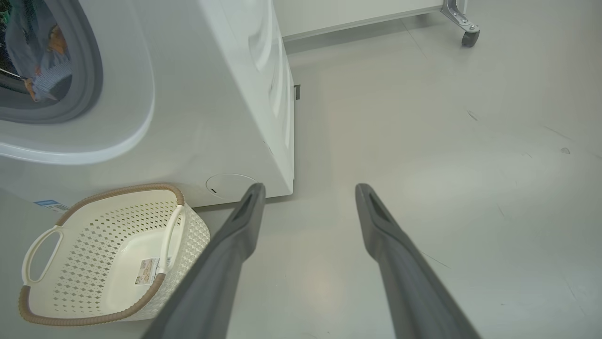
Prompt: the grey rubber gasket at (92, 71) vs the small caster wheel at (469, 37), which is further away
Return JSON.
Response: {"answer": "small caster wheel"}

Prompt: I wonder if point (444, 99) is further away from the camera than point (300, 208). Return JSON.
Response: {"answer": true}

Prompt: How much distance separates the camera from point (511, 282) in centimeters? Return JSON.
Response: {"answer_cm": 34.9}

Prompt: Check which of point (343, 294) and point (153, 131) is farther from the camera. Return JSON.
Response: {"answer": "point (343, 294)"}

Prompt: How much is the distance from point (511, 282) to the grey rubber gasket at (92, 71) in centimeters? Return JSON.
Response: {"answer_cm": 67.0}

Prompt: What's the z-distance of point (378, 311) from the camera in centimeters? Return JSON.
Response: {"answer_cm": 36.4}

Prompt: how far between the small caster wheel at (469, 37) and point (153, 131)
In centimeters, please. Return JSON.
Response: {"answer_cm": 93.7}

